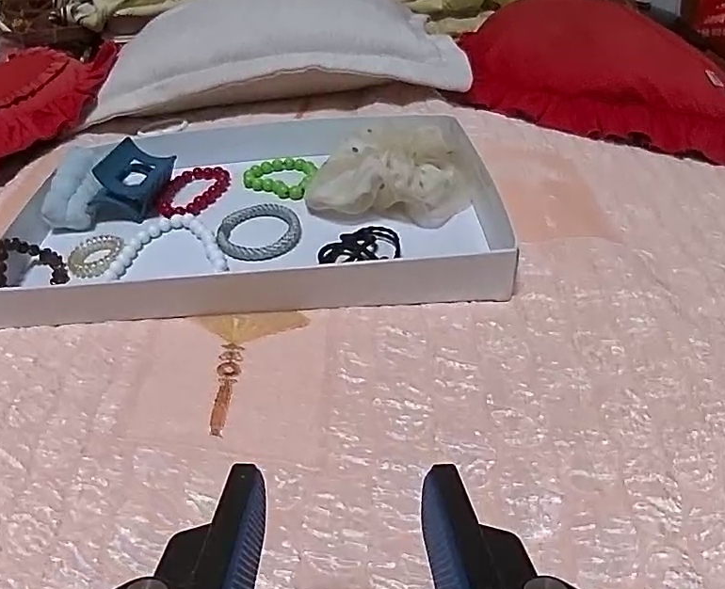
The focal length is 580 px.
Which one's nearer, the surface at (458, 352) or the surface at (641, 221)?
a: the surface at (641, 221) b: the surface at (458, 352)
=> b: the surface at (458, 352)
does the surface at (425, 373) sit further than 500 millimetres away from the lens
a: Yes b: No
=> b: No
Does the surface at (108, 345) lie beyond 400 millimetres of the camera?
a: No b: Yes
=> a: No
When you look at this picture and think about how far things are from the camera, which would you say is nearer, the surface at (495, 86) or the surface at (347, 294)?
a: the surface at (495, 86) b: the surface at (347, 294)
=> b: the surface at (347, 294)
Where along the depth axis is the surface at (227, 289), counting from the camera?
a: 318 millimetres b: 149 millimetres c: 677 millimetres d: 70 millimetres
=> a: 318 millimetres
